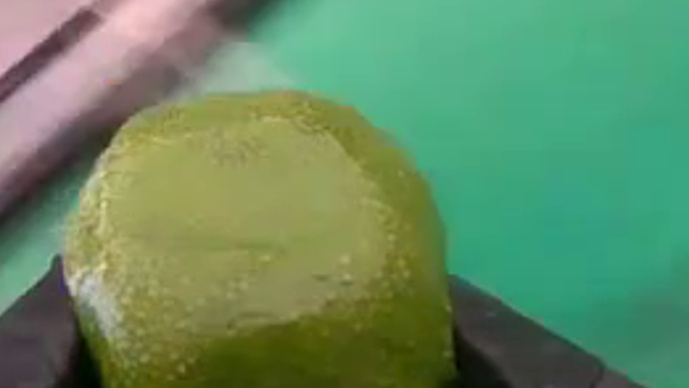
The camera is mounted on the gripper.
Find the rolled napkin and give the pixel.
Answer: not in the image
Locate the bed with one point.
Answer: not in view
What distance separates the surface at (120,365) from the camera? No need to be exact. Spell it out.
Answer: eight centimetres
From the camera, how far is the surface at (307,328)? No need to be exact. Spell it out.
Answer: eight centimetres
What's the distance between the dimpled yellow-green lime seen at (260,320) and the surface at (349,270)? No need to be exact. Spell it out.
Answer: one centimetre
